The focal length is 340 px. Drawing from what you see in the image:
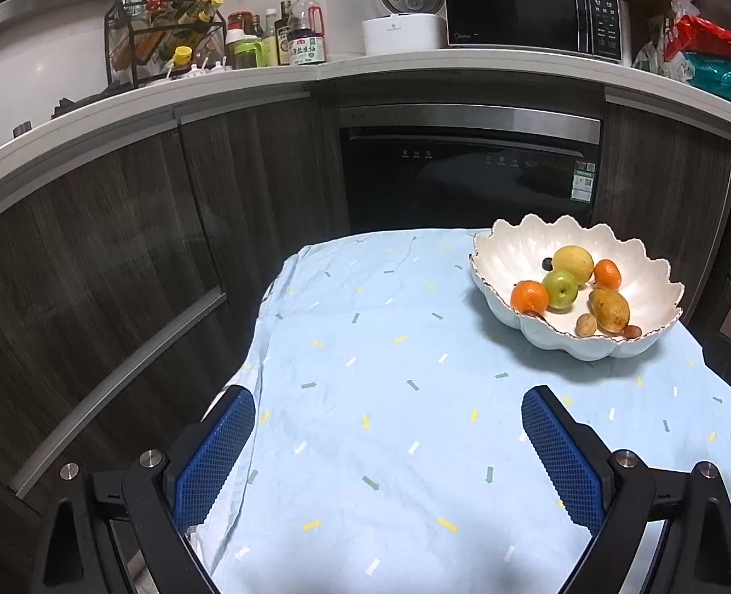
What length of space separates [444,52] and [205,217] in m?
0.539

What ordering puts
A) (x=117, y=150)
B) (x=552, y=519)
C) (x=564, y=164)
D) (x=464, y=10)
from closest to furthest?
1. (x=552, y=519)
2. (x=117, y=150)
3. (x=564, y=164)
4. (x=464, y=10)

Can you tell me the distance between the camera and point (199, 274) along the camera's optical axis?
22.14 inches

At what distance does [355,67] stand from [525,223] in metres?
0.489

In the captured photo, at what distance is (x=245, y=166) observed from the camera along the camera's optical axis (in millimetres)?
592

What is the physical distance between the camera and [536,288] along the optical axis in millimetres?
342

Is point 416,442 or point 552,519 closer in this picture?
point 552,519

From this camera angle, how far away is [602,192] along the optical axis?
523mm

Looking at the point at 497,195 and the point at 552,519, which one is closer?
the point at 552,519

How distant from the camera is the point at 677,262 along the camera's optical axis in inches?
19.14

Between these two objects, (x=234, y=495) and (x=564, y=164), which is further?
(x=564, y=164)

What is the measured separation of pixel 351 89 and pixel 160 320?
623 mm

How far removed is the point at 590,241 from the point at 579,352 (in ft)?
0.824

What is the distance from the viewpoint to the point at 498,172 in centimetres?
62.1

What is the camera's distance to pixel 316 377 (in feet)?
1.090

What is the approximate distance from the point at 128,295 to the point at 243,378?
281 mm

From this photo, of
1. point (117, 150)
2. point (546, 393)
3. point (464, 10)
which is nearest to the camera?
point (546, 393)

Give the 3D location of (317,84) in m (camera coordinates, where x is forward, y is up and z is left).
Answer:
(0.681, 0.503, 0.123)

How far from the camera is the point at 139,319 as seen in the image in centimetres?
46.5

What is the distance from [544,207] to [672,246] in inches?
12.22

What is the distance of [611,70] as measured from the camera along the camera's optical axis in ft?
1.189

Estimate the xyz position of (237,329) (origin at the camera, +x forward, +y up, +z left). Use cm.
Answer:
(67.3, -6.7, 27.1)

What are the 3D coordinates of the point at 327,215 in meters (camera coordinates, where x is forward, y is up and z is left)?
(0.866, 0.213, 0.101)
